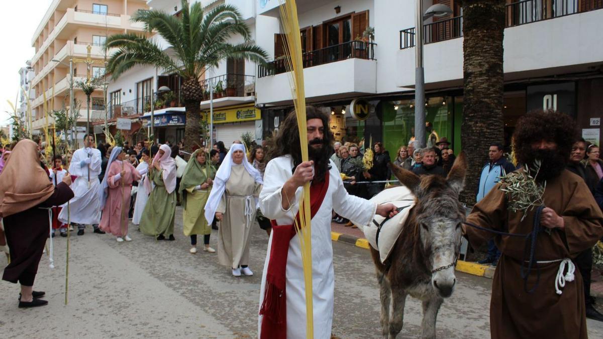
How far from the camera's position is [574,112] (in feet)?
40.1

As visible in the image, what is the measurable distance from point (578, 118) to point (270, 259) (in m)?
11.4

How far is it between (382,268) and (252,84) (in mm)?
19963

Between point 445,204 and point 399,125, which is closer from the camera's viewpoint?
point 445,204

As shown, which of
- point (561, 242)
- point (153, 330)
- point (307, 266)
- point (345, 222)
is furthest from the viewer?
point (345, 222)

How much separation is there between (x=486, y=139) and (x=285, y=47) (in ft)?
22.7

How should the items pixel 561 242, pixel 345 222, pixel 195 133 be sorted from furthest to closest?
pixel 195 133 → pixel 345 222 → pixel 561 242

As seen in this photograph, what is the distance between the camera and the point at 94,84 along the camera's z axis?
70.9 feet

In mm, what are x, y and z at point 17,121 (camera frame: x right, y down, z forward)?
(-4355, -732, 7660)

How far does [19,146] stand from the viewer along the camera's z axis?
18.5 feet

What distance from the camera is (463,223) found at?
11.2 feet

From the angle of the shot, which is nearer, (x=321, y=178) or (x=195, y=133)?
(x=321, y=178)

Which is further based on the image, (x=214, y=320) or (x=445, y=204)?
(x=214, y=320)

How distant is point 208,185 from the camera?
29.7ft

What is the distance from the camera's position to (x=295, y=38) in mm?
2338

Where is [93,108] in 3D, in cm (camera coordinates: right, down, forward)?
(-1999, -585, 4809)

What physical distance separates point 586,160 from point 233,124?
20203 millimetres

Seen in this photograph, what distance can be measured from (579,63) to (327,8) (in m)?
10.5

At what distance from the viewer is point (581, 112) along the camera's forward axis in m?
12.0

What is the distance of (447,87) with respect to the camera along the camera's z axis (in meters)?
15.2

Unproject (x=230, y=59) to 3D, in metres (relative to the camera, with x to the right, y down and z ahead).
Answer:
(-3.54, -5.51, 24.91)

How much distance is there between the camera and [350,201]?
3623 mm

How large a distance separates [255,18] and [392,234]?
2038 cm
